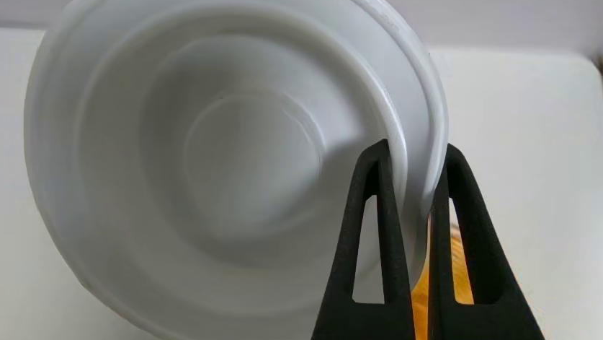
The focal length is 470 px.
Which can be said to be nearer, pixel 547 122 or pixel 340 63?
pixel 340 63

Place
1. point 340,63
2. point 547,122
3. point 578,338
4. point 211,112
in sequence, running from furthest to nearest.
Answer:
point 547,122
point 578,338
point 211,112
point 340,63

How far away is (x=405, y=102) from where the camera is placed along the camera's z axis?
12.2 centimetres

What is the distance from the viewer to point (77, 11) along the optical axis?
0.132m

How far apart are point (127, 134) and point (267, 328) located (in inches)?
2.82

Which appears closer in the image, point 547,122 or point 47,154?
point 47,154

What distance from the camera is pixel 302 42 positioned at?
132 mm

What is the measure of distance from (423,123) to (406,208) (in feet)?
0.074

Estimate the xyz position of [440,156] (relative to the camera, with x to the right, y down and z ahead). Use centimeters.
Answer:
(3.5, -0.3, 11.4)

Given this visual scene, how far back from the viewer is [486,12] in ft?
1.243

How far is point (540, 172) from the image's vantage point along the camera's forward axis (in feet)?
1.276

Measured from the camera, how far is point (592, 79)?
1.372ft

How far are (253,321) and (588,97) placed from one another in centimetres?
40.9

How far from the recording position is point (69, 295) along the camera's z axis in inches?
14.02

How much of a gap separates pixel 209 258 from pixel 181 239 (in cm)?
1.0

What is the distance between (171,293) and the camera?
5.74 inches

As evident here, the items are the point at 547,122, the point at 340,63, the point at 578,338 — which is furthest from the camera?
the point at 547,122

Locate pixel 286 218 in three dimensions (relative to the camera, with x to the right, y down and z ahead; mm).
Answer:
(-4, 15, 151)

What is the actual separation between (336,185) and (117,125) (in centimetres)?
6.7

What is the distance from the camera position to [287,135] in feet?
0.491

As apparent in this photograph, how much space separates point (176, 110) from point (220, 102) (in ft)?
0.044

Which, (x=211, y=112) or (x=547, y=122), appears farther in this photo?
(x=547, y=122)

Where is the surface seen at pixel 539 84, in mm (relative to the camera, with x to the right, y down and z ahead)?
(224, -81, 416)
